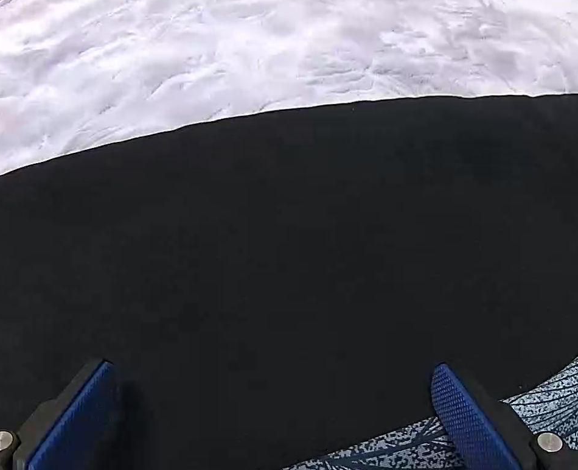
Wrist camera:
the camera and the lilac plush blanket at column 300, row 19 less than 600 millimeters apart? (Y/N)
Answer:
Y
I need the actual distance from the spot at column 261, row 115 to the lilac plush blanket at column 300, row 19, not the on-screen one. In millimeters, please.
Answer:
125 millimeters
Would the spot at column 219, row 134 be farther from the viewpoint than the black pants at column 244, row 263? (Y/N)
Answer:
Y
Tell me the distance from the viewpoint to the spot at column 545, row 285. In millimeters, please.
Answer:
112 millimeters
